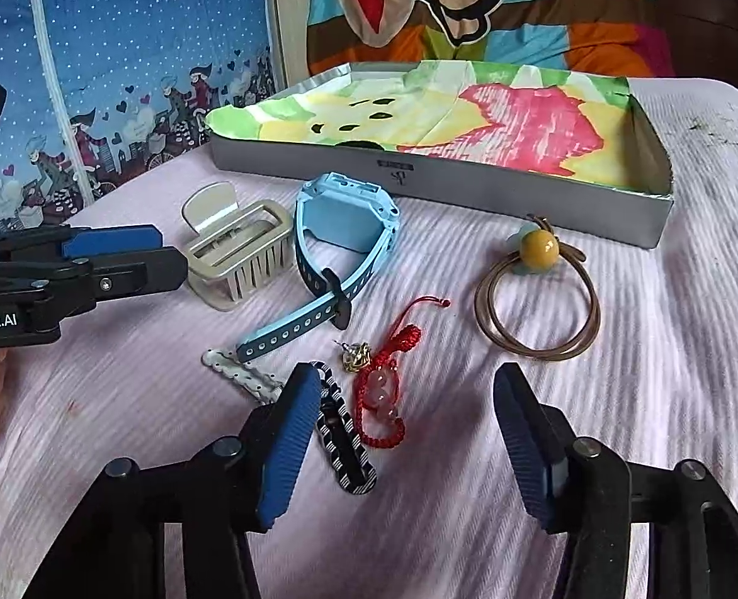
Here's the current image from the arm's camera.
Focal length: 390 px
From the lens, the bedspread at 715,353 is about 11 cm away.
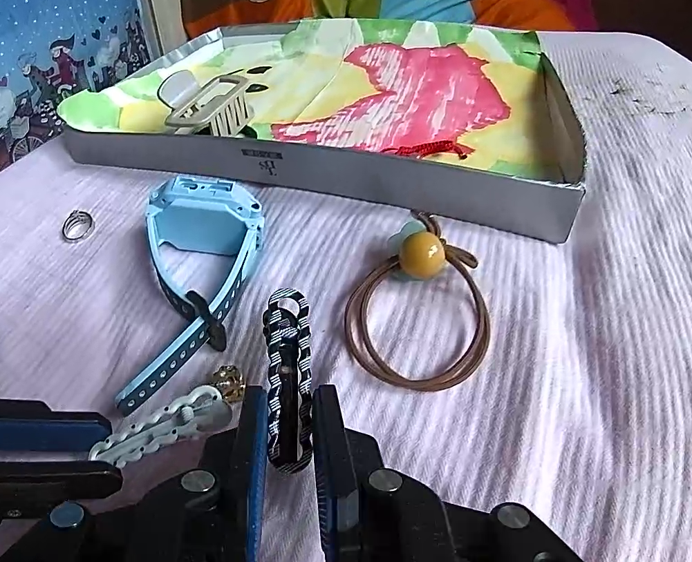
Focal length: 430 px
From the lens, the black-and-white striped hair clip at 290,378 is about 12 cm away.
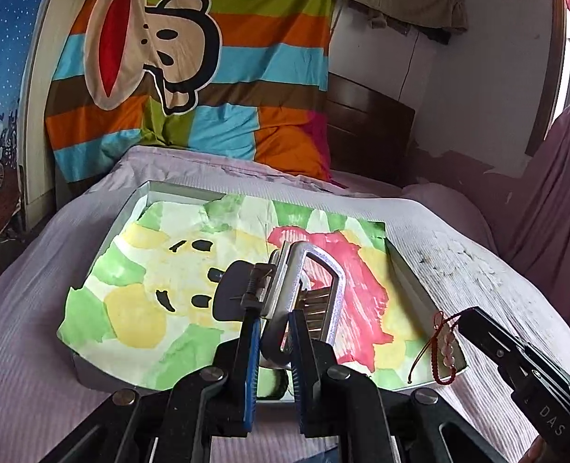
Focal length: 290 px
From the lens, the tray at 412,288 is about 34 cm away.
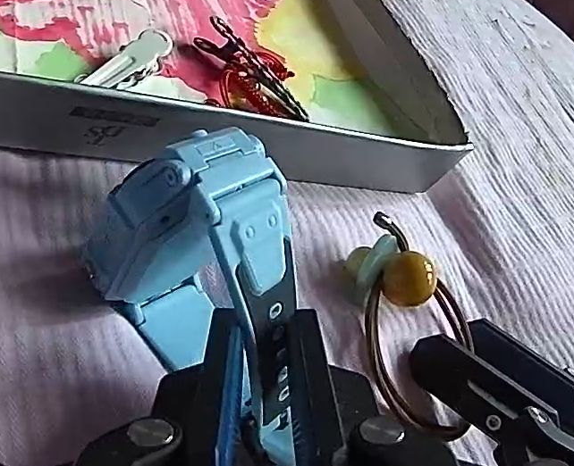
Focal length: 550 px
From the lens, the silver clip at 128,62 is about 17 cm away.
